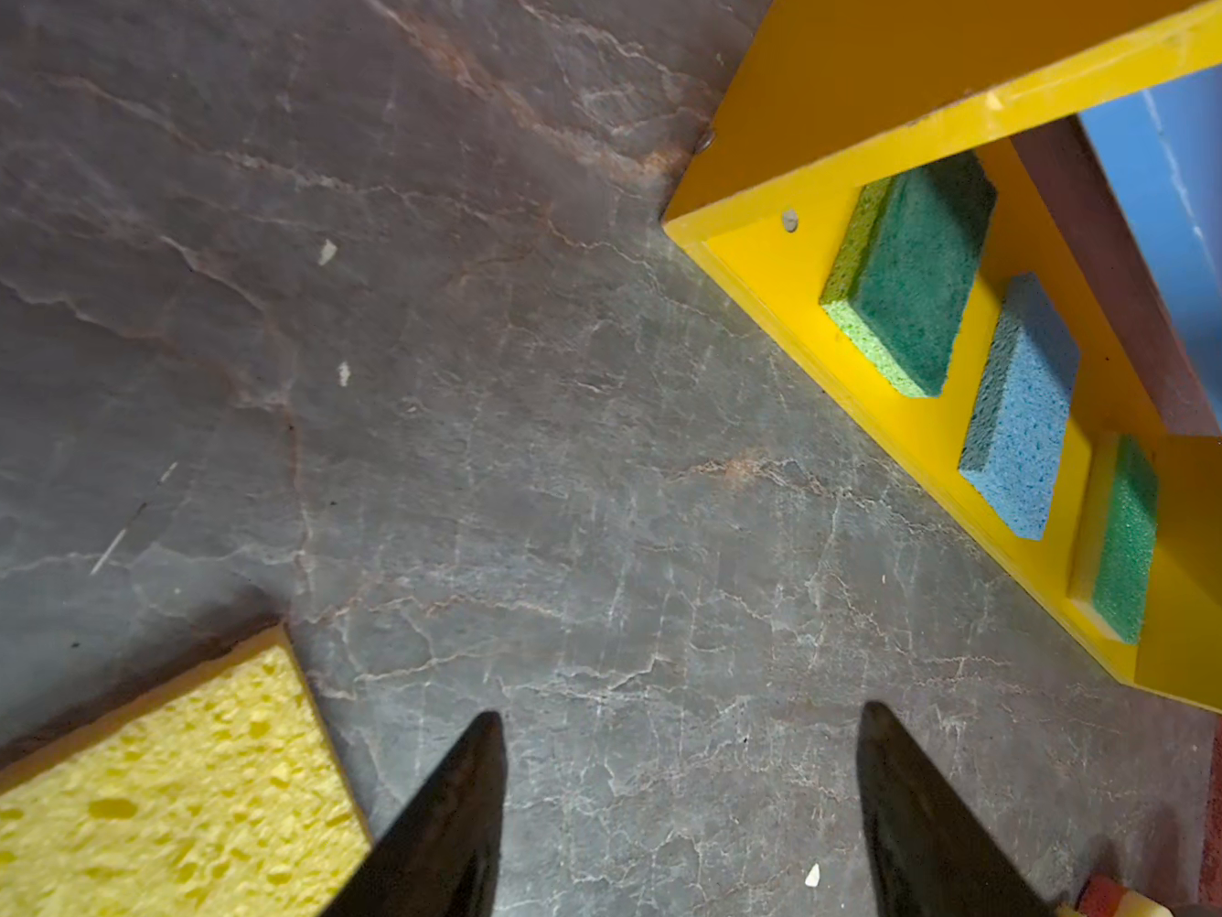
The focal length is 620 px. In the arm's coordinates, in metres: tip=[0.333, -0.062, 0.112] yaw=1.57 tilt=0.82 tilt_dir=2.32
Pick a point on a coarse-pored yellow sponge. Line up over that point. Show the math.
Coarse-pored yellow sponge: at (173, 824)
Going straight down, the gripper lands at: (451, 597)
Gap right in the image ≈ -0.060 m
Gap up in the image ≈ -0.030 m
Image right, in the arm's axes = (cos(yaw), sin(yaw)) = (cos(1.57), sin(1.57)) = (0.001, 1.000)
Image up, in the arm's axes = (-sin(yaw), cos(yaw)) = (-1.000, 0.001)
Move = gap right × image right + gap up × image up = -0.060 × (0.001, 1.000) + (-0.030) × (-1.000, 0.001) = (0.030, -0.060) m
Goal = tip + move = (0.333, -0.062) + (0.030, -0.060) = (0.363, -0.122) m
Distance to move = √(0.030² + (-0.060)²) = 0.067 m
Already lined up (within 0.02 m)? 0.067 ≥ 0.02, so no
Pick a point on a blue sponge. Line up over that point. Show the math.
Blue sponge: at (1009, 466)
Going straight down, the gripper lands at: (451, 597)
Gap right in the image ≈ 0.278 m
Gap up in the image ≈ 0.024 m
Image right, in the arm's axes = (cos(yaw), sin(yaw)) = (cos(1.57), sin(1.57)) = (0.001, 1.000)
Image up, in the arm's axes = (-sin(yaw), cos(yaw)) = (-1.000, 0.001)
Move = gap right × image right + gap up × image up = 0.278 × (0.001, 1.000) + 0.024 × (-1.000, 0.001) = (-0.024, 0.278) m
Goal = tip + move = (0.333, -0.062) + (-0.024, 0.278) = (0.309, 0.216) m
Distance to move = √((-0.024)² + 0.278²) = 0.279 m
Already lined up (within 0.02 m)? 0.279 ≥ 0.02, so no
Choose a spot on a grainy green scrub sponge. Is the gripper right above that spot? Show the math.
Grainy green scrub sponge: at (917, 225)
Going straight down, the gripper lands at: (451, 597)
Gap right in the image ≈ 0.186 m
Gap up in the image ≈ 0.126 m
Image right, in the arm's axes = (cos(yaw), sin(yaw)) = (cos(1.57), sin(1.57)) = (0.001, 1.000)
Image up, in the arm's axes = (-sin(yaw), cos(yaw)) = (-1.000, 0.001)
Move = gap right × image right + gap up × image up = 0.186 × (0.001, 1.000) + 0.126 × (-1.000, 0.001) = (-0.126, 0.186) m
Goal = tip + move = (0.333, -0.062) + (-0.126, 0.186) = (0.207, 0.124) m
Distance to move = √((-0.126)² + 0.186²) = 0.225 m
Lined up (within 0.02 m)? 0.225 ≥ 0.02, so no
